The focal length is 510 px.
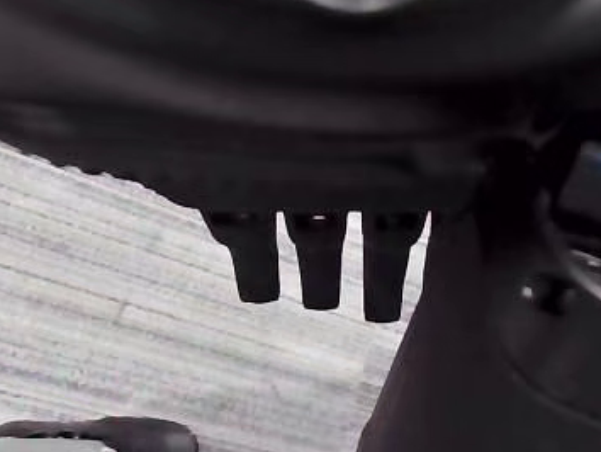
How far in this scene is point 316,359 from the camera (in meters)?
0.66

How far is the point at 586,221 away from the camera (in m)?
0.06

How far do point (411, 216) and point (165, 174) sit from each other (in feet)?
0.20

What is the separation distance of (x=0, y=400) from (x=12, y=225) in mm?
189

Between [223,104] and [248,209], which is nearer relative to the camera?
[223,104]

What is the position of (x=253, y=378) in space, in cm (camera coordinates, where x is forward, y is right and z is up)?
(63.3, -5.8, -19.0)

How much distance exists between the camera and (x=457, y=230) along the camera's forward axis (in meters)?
0.07

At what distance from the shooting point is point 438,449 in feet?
0.23

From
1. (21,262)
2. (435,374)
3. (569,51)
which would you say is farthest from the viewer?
(21,262)

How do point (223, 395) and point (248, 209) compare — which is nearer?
point (248, 209)

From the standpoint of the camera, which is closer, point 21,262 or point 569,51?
point 569,51

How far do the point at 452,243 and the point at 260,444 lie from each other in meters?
0.61

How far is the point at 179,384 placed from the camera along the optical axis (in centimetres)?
61.2

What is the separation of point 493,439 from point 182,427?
46.6cm

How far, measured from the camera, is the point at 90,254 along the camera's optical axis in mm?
625

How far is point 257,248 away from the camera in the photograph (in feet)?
0.46

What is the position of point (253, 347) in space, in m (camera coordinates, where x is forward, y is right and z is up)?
(0.642, -0.058, -0.153)

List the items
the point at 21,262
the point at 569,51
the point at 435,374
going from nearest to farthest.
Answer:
1. the point at 569,51
2. the point at 435,374
3. the point at 21,262

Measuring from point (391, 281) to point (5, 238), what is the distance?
574 mm

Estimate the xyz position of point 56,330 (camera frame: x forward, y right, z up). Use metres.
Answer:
(0.598, -0.267, -0.118)

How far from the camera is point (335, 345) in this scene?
666 millimetres

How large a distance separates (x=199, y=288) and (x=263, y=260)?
0.51 meters

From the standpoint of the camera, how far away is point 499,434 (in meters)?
0.06
